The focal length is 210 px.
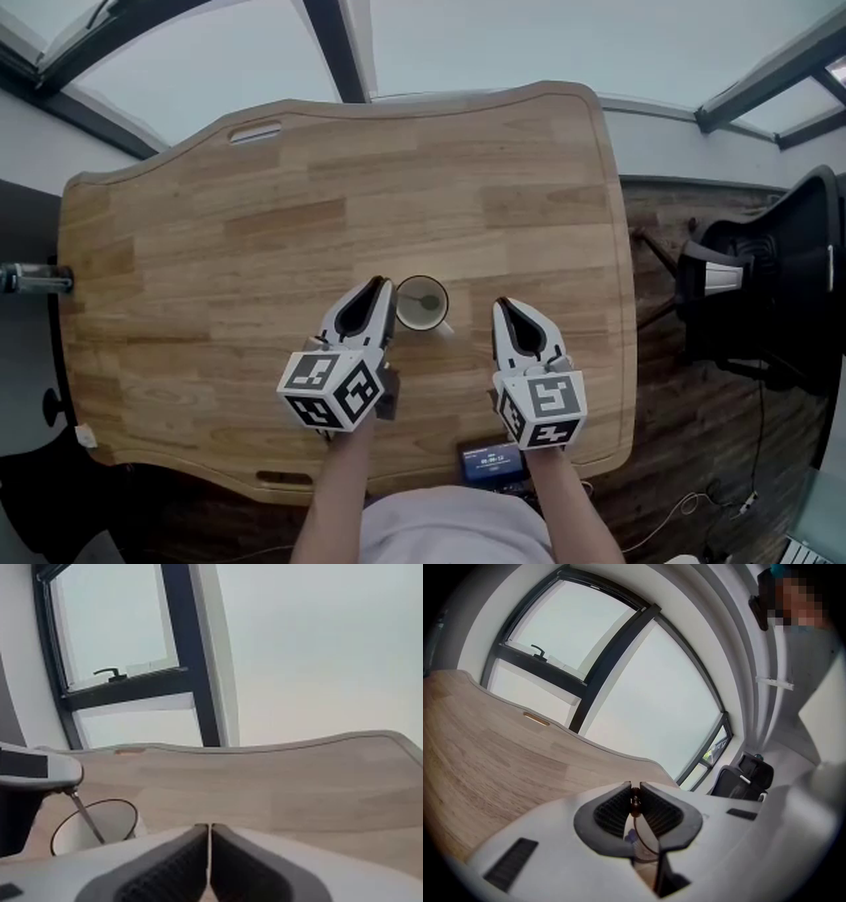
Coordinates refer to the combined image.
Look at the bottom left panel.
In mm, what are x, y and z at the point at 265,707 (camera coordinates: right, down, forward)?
(222, -105, 849)

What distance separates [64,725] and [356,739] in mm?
1406

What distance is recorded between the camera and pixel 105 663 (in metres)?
1.01

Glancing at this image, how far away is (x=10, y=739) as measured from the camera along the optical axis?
38.31 inches

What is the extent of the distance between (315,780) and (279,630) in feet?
2.02

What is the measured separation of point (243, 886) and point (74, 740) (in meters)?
1.41

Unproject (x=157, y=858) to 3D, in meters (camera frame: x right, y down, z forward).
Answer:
(-0.021, 0.050, 0.077)

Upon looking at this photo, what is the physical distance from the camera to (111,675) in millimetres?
1002

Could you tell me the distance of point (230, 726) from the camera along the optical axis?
904 millimetres

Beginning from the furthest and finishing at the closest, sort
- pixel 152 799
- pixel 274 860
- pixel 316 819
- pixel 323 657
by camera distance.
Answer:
pixel 323 657 → pixel 152 799 → pixel 316 819 → pixel 274 860

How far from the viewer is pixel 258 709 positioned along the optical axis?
862mm

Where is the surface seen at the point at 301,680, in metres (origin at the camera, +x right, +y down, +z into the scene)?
(0.344, -0.201, 0.767)

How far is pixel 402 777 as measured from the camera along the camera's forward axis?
26.8cm

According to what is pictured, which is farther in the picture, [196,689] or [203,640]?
[196,689]

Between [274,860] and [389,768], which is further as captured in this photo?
[389,768]

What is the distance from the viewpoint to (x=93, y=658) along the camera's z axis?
102.2 cm

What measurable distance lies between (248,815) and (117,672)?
976 millimetres

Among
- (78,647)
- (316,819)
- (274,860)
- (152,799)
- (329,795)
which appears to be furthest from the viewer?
(78,647)

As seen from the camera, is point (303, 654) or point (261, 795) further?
point (303, 654)

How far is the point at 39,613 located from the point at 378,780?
1595 mm

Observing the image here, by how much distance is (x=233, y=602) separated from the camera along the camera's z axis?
2.415 feet

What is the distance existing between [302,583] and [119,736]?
1.13 m

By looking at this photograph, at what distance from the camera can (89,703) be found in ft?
3.56
